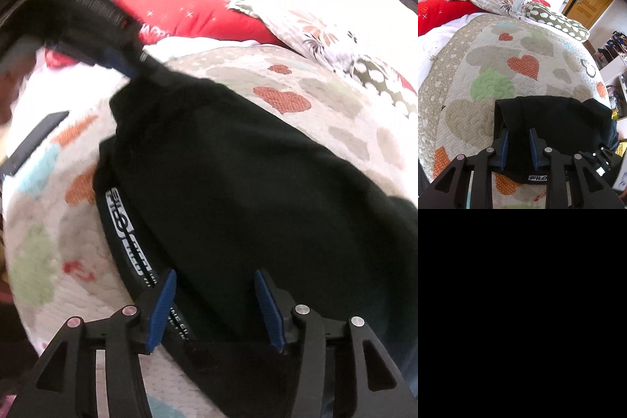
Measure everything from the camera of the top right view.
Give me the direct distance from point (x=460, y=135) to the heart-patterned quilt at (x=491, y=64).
181 mm
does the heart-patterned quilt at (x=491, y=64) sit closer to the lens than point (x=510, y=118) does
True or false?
false
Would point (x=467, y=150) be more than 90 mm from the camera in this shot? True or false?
true
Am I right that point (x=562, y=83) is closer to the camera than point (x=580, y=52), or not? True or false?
true
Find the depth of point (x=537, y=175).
158 mm
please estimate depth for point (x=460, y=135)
155 mm
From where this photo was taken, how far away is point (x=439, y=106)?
156 mm
